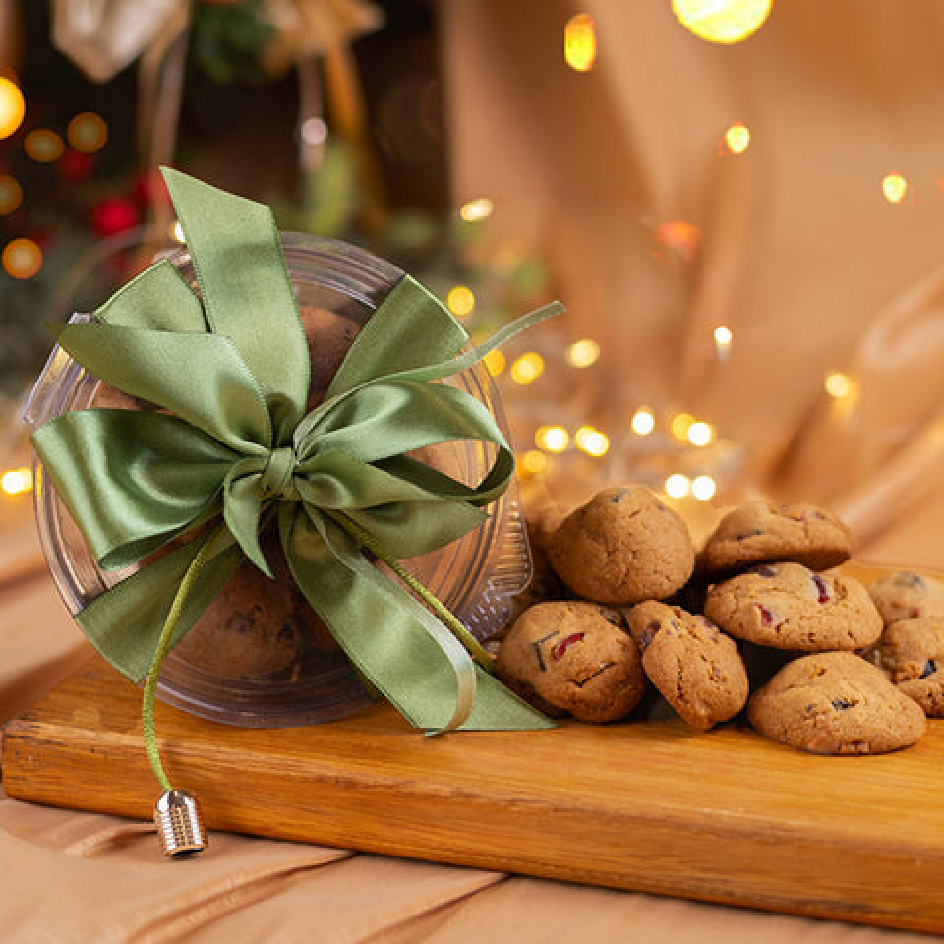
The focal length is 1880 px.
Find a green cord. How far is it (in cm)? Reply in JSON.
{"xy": [164, 651], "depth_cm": 49.5}
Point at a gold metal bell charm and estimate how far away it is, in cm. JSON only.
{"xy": [179, 823], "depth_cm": 48.8}
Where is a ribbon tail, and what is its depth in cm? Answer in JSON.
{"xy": [396, 636], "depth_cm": 50.4}
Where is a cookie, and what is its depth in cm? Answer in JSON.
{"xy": [834, 707], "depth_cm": 48.7}
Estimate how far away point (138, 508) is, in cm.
49.0
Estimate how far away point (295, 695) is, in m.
0.523
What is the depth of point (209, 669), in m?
0.521
